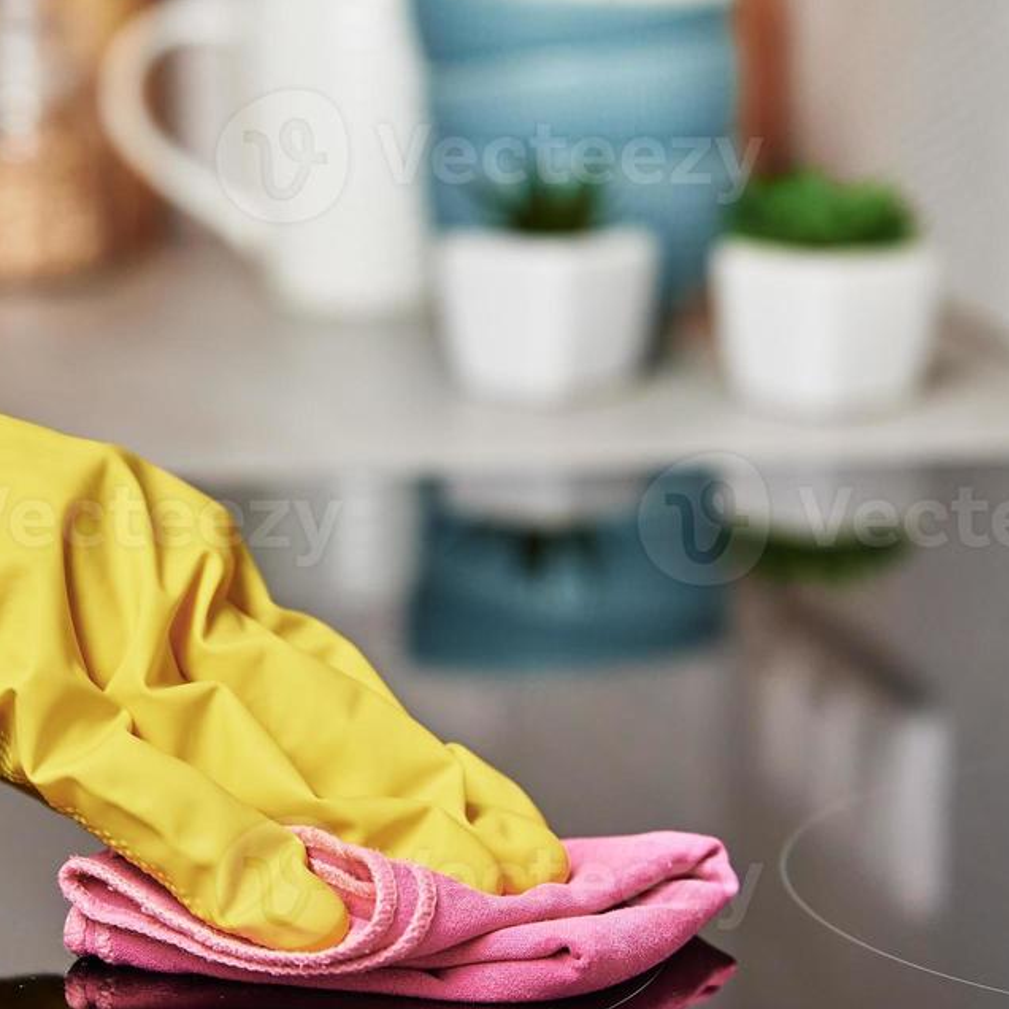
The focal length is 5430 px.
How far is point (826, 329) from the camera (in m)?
1.850
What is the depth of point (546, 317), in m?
1.866
